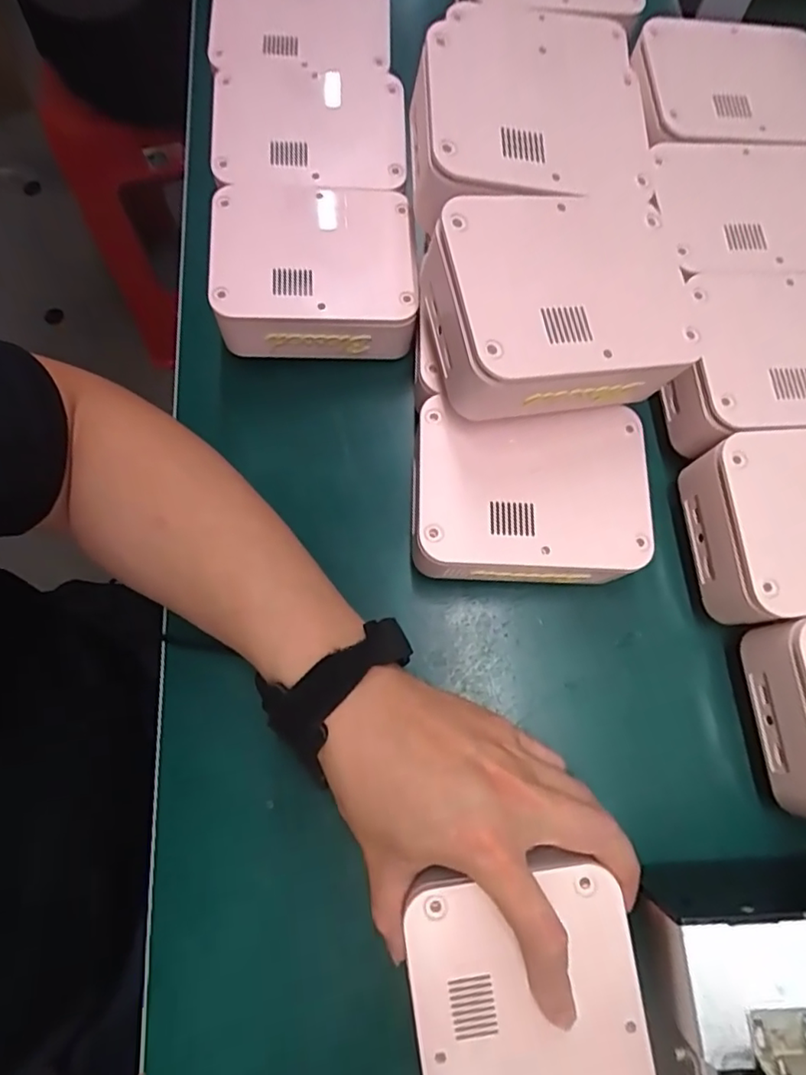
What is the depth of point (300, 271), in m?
0.362
